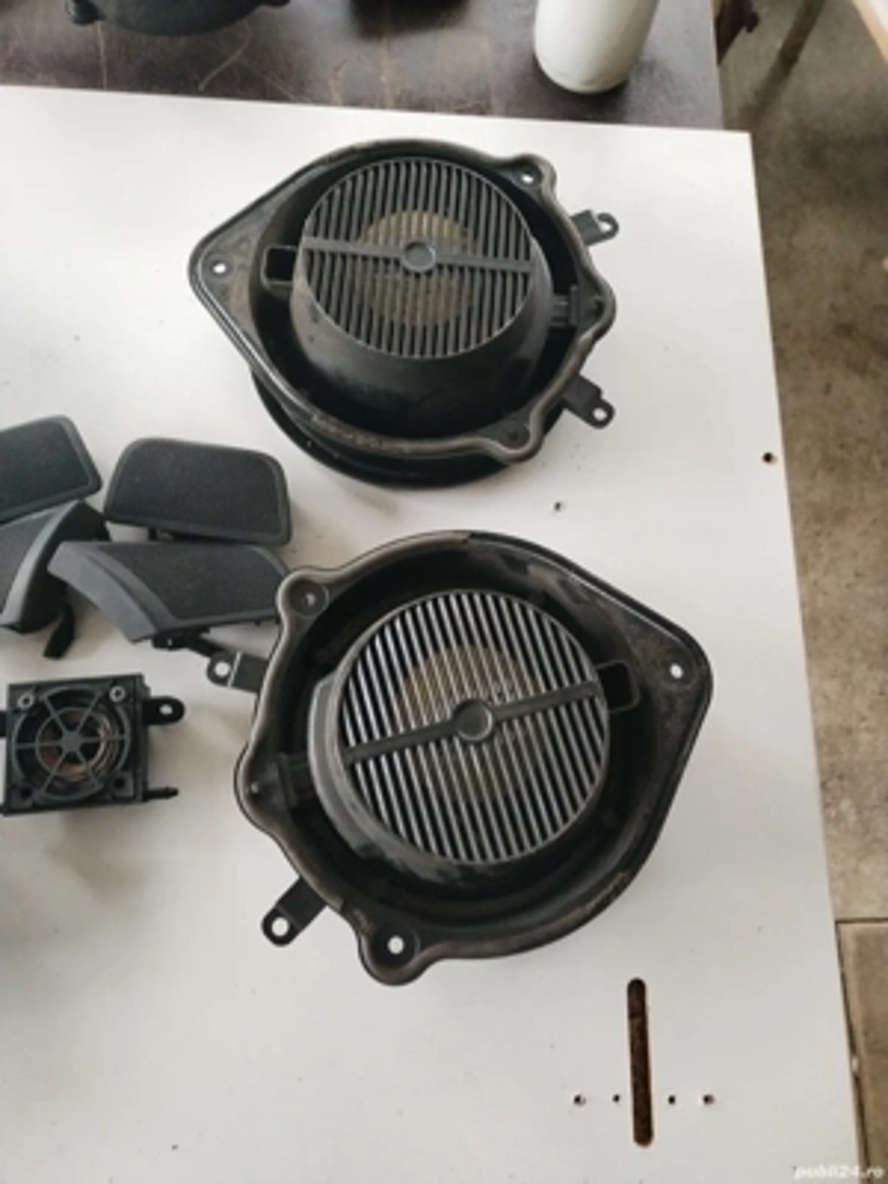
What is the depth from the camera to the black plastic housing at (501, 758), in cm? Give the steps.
Opposite edges: (239, 758), (688, 758)
Physical size parallel to the image plane ~ 22.0 cm
Size in pixels = 688 - 239 = 449 px
Focal length ~ 890 px
Depth = focal length * physical size / size in pixels = 890 * 22.0 / 449 = 43.6 cm
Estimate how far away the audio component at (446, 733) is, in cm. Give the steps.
Opposite edges: (238, 759), (689, 759)
Physical size parallel to the image plane ~ 22.1 cm
Size in pixels = 689 - 238 = 451 px
Depth = focal length * physical size / size in pixels = 890 * 22.1 / 451 = 43.6 cm
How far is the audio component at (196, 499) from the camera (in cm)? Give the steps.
Opposite edges: (109, 480), (289, 502)
Physical size parallel to the image plane ~ 9.9 cm
Size in pixels = sqrt((289 - 109)**2 + (502 - 480)**2) = 181 px
Depth = focal length * physical size / size in pixels = 890 * 9.9 / 181 = 48.7 cm
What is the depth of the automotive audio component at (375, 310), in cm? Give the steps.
Opposite edges: (196, 294), (614, 297)
Physical size parallel to the image plane ~ 23.6 cm
Size in pixels = sqrt((614 - 196)**2 + (297 - 294)**2) = 418 px
Depth = focal length * physical size / size in pixels = 890 * 23.6 / 418 = 50.2 cm
